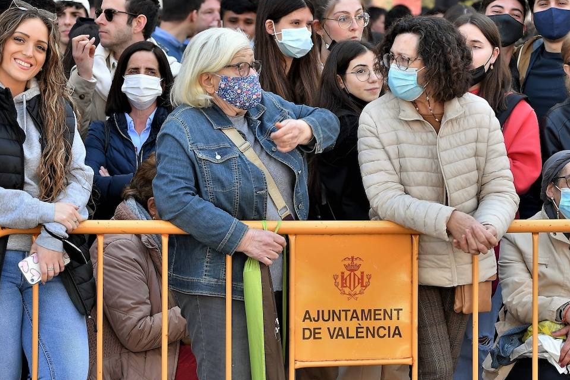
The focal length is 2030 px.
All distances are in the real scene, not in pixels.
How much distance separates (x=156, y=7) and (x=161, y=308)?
10.9ft

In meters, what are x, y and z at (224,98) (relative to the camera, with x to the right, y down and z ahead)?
(-0.25, -0.38, 8.42)

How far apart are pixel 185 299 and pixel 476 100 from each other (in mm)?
1549

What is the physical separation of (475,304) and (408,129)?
2.62 feet

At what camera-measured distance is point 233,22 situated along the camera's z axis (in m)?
14.7

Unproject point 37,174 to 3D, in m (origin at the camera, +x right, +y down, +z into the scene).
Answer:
(-1.02, -0.06, 8.33)

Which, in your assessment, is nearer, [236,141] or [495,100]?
[236,141]

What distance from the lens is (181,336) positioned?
32.0 ft

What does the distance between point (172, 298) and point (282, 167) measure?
5.78ft

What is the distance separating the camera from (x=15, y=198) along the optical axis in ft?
26.2

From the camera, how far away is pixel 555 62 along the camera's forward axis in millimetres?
11644

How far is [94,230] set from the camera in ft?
27.2

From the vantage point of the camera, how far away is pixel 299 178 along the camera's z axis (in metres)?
8.71

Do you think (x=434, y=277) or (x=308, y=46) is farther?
(x=308, y=46)

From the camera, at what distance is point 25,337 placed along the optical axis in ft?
27.3

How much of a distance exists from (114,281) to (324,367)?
3.59 feet

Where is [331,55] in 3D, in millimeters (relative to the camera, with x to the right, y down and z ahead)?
(232, -671, 10117)

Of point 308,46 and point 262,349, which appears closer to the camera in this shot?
point 262,349

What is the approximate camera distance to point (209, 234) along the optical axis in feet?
26.7

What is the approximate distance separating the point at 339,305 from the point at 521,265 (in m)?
1.05

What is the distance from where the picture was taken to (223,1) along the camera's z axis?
14851 mm
